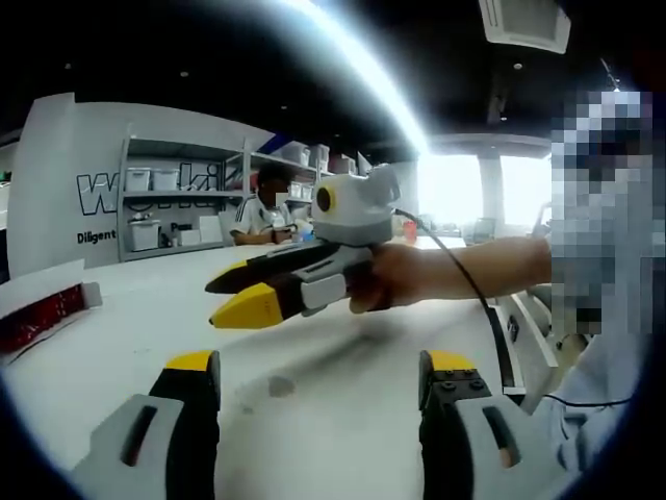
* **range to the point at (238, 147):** 3.09 metres
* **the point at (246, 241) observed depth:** 1.25 metres
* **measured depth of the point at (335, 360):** 0.21 metres
